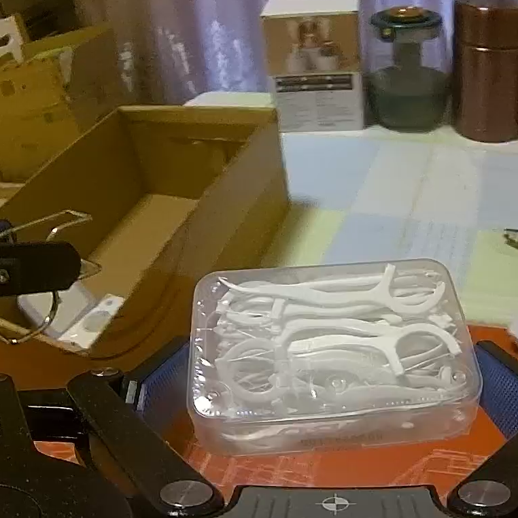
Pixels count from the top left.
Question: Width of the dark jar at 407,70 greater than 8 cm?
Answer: Yes

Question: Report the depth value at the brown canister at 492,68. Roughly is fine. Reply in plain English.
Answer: The z-distance from the camera to the brown canister at 492,68 is 63 cm.

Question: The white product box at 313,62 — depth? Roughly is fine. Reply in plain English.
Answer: From where the picture was taken, the white product box at 313,62 is about 67 cm away.

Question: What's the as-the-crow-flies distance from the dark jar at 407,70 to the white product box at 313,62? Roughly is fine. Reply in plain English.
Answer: The real-world distance between the dark jar at 407,70 and the white product box at 313,62 is approximately 13 cm.

